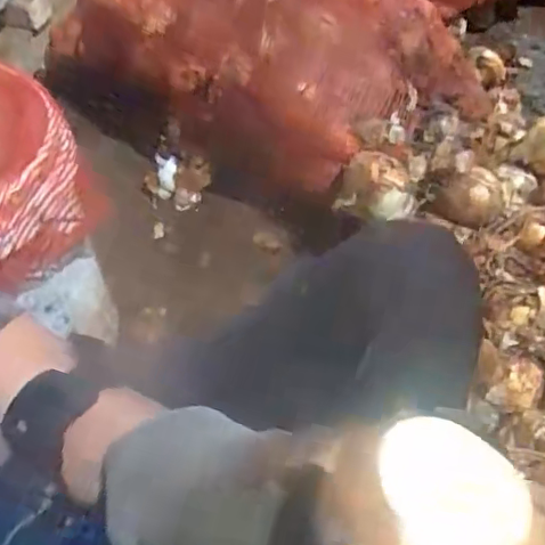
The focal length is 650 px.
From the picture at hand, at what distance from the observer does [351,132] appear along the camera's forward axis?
0.880 m

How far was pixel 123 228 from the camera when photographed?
1037 mm

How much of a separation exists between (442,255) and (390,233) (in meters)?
0.082

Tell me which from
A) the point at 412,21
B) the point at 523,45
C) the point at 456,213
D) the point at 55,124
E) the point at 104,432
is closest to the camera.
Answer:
the point at 104,432

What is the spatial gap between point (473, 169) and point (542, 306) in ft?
0.726

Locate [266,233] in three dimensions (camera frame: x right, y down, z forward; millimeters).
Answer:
(-7, -59, 983)

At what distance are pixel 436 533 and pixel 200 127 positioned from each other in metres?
0.901

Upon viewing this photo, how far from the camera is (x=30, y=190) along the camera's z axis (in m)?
0.608

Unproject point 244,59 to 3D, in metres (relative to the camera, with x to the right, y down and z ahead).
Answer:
(-0.036, -0.300, 0.930)

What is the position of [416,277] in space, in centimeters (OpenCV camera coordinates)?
(20.3, 0.7, 88.9)

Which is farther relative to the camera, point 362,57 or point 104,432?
point 362,57

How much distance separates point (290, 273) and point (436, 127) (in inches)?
11.70

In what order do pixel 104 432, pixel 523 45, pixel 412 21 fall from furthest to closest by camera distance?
pixel 523 45, pixel 412 21, pixel 104 432

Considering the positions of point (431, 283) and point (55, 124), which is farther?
point (431, 283)

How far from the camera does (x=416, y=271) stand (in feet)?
2.920

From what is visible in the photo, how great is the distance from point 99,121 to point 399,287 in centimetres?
57.5

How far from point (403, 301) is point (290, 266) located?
0.175 metres

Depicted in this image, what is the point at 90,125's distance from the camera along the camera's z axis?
1.114 metres

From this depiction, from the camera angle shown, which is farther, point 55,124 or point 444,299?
point 444,299

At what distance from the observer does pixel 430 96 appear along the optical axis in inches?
35.79

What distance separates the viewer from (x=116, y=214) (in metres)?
1.055

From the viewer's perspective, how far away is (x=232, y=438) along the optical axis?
0.912 ft

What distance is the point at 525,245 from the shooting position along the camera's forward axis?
821 millimetres
